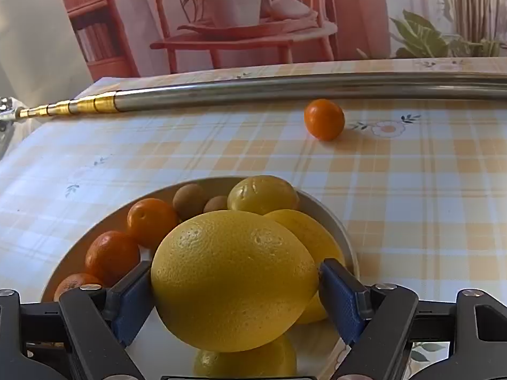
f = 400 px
Prompt: To get the yellow fruit at pixel (x=234, y=279) sliding away from the lemon at pixel (x=317, y=234), which side of it do I hit, right or left, camera view?
Response: right

Prompt: Suppose this photo were printed on window glass so it reads correctly from indoors. Seen from outdoors, is the yellow fruit at pixel (x=234, y=279) to the left or right of the small orange at pixel (x=324, y=116)?
Response: right

Prompt: Zoomed in at the bottom of this image and scrolling up, which of the yellow fruit at pixel (x=234, y=279) or the small orange at pixel (x=324, y=116) comes into view first?
Response: the yellow fruit

Prompt: If the photo is rotated 90 degrees clockwise, which ends up farther left: the lemon at pixel (x=317, y=234) or the small orange at pixel (x=324, y=116)?
Response: the lemon

